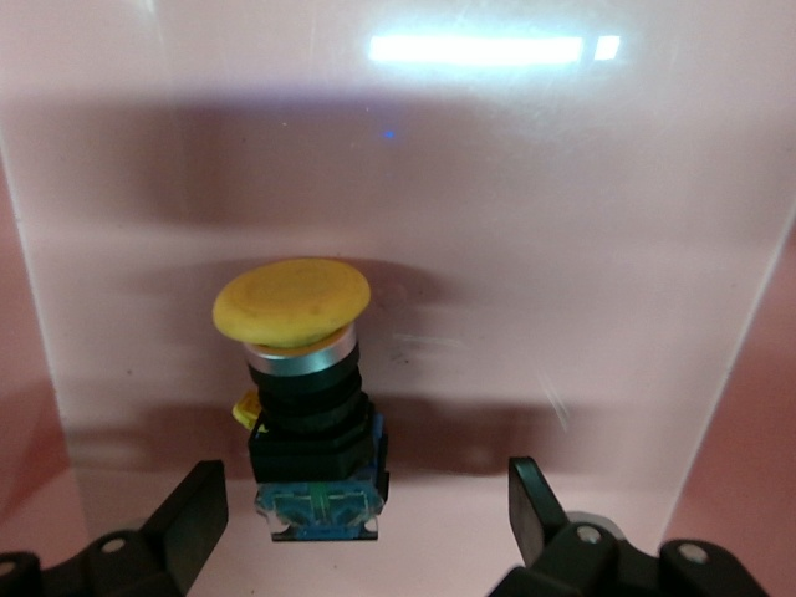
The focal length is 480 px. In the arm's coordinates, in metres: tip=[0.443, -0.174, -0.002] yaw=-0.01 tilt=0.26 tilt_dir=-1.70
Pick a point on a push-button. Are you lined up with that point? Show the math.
Push-button: at (306, 397)
Where the gripper would land: (369, 475)
Gap right in the picture ≈ -0.012 m
Gap up in the picture ≈ 0.047 m
Picture right, in the arm's axes = (cos(yaw), sin(yaw)) = (cos(-0.01), sin(-0.01)) = (1.000, -0.010)
Picture up, in the arm's axes = (-sin(yaw), cos(yaw)) = (0.010, 1.000)
Move = gap right * picture right + gap up * picture up = -0.012 * (1.000, -0.010) + 0.047 * (0.010, 1.000) = (-0.012, 0.047) m
New position = tip + move = (0.443, -0.174) + (-0.012, 0.047) = (0.431, -0.127) m
Distance to move = sqrt((-0.012)^2 + 0.047^2) = 0.049 m
Lined up (within 0.02 m)? 0.049 >= 0.02, so no
